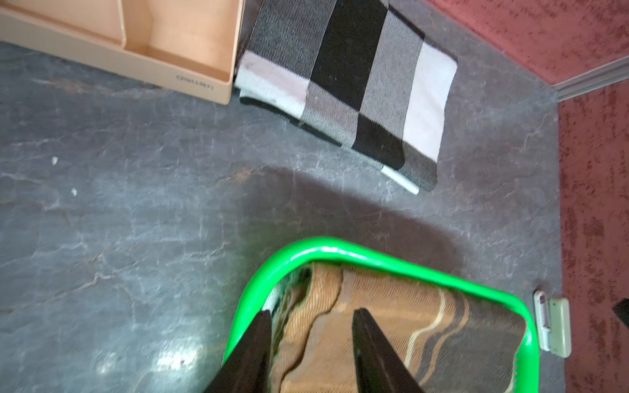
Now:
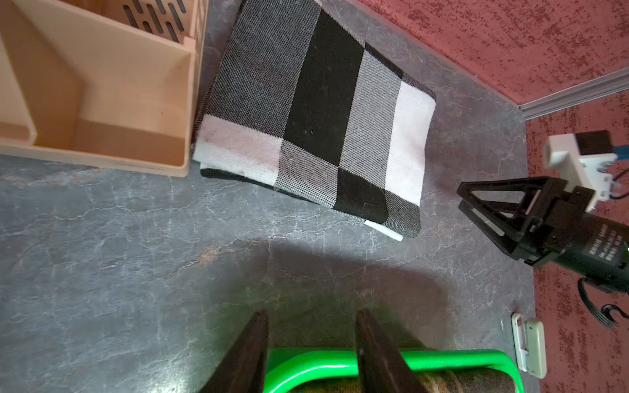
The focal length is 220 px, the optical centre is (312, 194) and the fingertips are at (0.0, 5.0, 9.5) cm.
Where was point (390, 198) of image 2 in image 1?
[407, 148]
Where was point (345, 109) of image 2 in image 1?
[367, 62]
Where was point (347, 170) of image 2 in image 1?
[367, 116]
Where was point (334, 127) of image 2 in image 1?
[356, 77]
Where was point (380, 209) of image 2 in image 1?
[396, 154]
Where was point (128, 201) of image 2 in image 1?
[181, 119]
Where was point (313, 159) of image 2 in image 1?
[336, 101]
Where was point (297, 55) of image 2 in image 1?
[325, 10]
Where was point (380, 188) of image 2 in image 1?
[397, 138]
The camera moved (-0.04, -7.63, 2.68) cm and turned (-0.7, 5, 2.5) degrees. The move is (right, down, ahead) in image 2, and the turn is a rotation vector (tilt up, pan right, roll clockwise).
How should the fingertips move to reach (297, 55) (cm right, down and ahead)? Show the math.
Same point in image 1: (325, 10)
Lens distortion: small, but non-square pixels can throw off triangulation
Depth ≈ 25.6 cm
Right of the camera ≈ -1.7 cm
Down from the camera ≈ -15.2 cm
From the fingertips = (right, down, depth) - fingertips = (-1.7, -15.2, 25.6) - (0.0, 5.0, 9.5) = (-1.7, -20.2, 16.1) cm
Between the fingers? no
